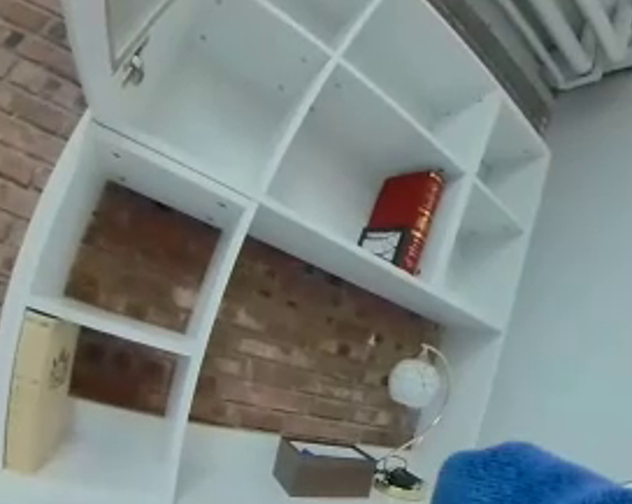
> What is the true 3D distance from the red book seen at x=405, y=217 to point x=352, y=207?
approx. 18.3 centimeters
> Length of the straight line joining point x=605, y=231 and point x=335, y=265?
approx. 93.0 centimeters
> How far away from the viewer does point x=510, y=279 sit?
approx. 90.8 centimeters
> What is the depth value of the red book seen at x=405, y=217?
approx. 83.3 centimeters
